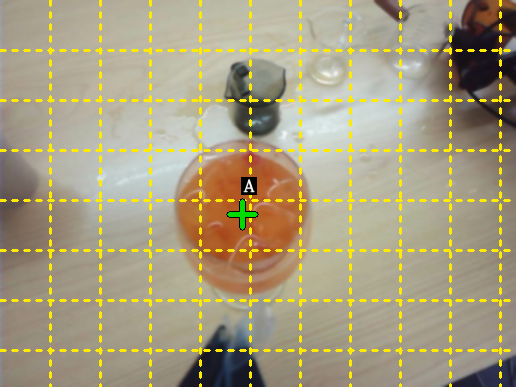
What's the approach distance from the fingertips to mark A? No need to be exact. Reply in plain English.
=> The forward offset of mark A from the gripper's fingertips along the gripper's pointing direction is 10 cm.
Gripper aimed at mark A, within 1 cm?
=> nope
